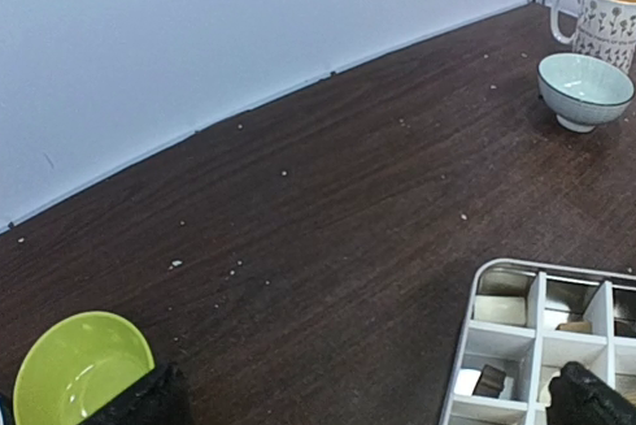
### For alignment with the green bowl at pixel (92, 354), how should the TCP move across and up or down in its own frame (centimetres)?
left 20.0; down 14.2

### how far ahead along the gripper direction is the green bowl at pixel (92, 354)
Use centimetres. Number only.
11.1

